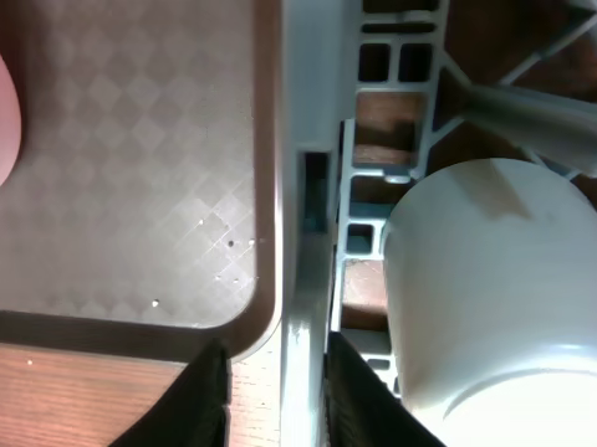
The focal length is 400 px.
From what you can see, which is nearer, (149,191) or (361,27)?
(361,27)

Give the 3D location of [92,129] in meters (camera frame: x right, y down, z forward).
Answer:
(-0.091, -0.042, 0.172)

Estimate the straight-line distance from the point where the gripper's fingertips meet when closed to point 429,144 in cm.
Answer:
10.7

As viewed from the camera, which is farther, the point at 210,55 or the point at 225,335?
the point at 225,335

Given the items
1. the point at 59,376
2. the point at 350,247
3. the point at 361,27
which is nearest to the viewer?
the point at 361,27

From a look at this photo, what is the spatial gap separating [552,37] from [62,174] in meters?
0.207

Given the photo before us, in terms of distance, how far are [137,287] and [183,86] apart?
10.4 centimetres

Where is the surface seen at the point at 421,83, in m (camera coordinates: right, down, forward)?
(0.044, -0.051, 0.150)

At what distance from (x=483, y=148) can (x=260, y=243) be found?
0.325 feet

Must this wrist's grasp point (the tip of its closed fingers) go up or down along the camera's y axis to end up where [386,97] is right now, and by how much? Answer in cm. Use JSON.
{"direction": "up", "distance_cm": 8.3}

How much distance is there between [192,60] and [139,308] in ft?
0.420

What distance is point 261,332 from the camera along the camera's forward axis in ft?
0.629

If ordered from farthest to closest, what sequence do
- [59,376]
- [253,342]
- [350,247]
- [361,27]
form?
[59,376] → [253,342] → [350,247] → [361,27]

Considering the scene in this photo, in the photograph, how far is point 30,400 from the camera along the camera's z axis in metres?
0.248

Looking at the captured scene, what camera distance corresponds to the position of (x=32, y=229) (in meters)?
0.194

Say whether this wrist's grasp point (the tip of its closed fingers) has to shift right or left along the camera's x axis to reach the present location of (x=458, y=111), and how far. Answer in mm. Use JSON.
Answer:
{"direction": "right", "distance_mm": 66}

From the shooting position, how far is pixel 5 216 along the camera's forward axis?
19.3 centimetres

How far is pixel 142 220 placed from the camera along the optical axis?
187 mm

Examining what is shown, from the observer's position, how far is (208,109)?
6.49 inches

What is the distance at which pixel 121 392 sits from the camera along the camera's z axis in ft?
0.775

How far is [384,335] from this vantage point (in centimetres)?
19.7

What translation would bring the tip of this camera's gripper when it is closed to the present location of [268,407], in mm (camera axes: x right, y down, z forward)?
(-10, 71, 135)

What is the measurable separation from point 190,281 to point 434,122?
0.131 metres

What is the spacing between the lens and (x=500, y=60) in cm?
15.0

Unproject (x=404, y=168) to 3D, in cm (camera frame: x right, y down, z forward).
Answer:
(4.2, -2.2, 16.3)

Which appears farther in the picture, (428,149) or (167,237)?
(167,237)

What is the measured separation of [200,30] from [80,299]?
15.2 cm
